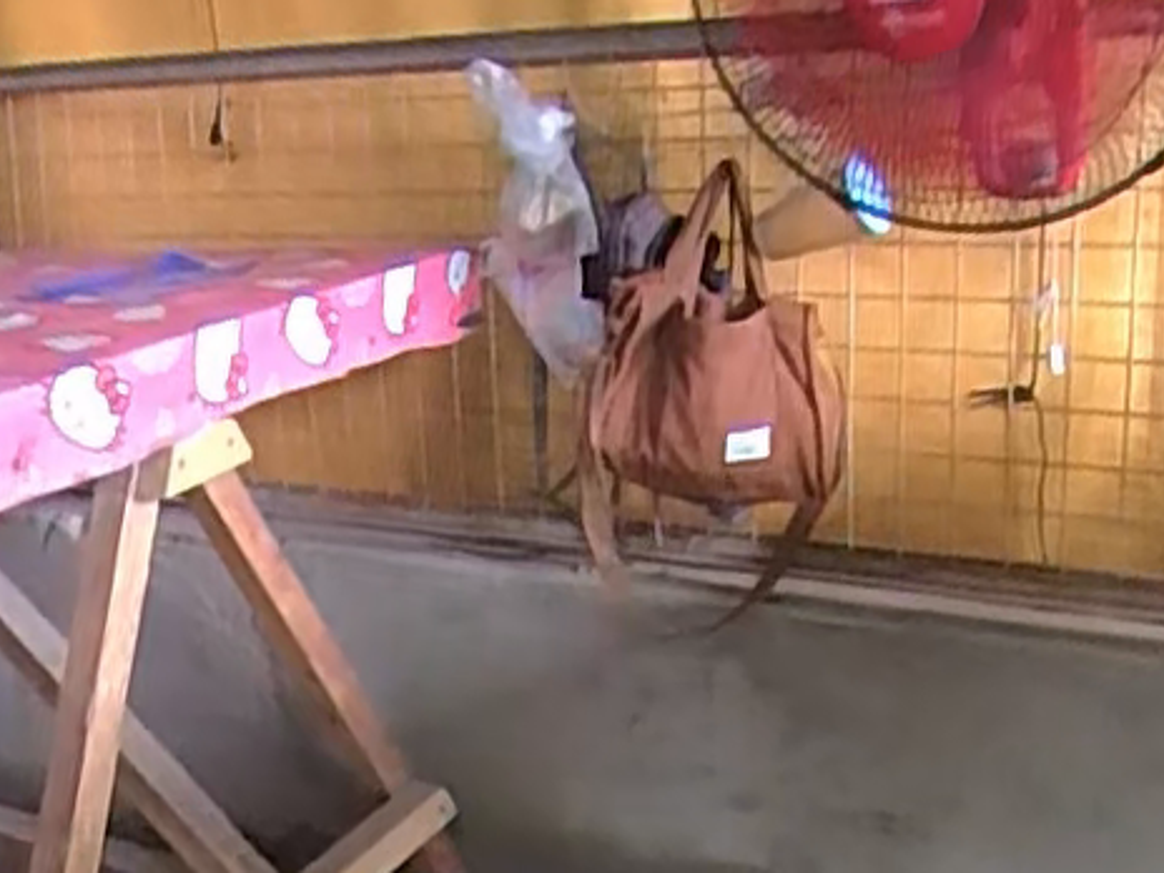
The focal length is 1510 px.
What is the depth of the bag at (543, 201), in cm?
166.9
